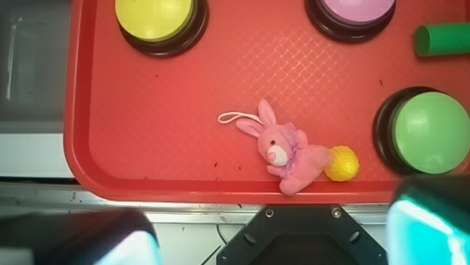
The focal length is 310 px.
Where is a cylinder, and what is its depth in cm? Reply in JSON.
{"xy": [449, 39], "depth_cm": 27.6}
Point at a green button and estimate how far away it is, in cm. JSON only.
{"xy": [430, 132], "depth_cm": 26.1}
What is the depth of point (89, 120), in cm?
29.6
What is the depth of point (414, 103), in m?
0.265
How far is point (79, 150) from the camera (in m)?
0.286
